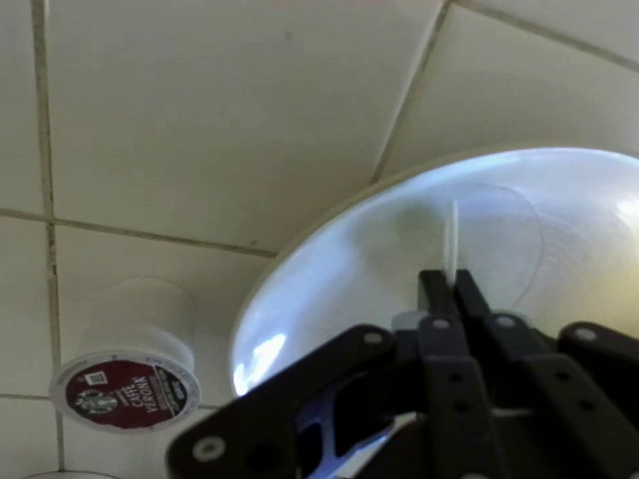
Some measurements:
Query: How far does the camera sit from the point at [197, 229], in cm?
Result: The estimated depth of the point at [197, 229] from the camera is 19.9 cm.
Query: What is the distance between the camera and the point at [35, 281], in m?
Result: The depth of the point at [35, 281] is 0.210 m.
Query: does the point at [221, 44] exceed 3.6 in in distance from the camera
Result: yes
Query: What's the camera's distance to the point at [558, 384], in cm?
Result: The camera is separated from the point at [558, 384] by 9.1 cm.
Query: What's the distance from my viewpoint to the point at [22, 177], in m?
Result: The point at [22, 177] lies at roughly 0.180 m from the camera.
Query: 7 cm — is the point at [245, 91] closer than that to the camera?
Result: no
